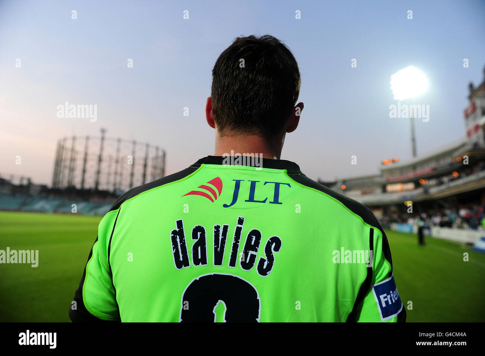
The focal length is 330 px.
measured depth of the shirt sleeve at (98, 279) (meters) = 0.606
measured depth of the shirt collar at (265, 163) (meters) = 0.631
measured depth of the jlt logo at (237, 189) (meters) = 0.593
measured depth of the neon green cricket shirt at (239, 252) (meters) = 0.569
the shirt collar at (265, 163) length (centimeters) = 20.2
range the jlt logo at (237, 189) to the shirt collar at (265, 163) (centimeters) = 8.2
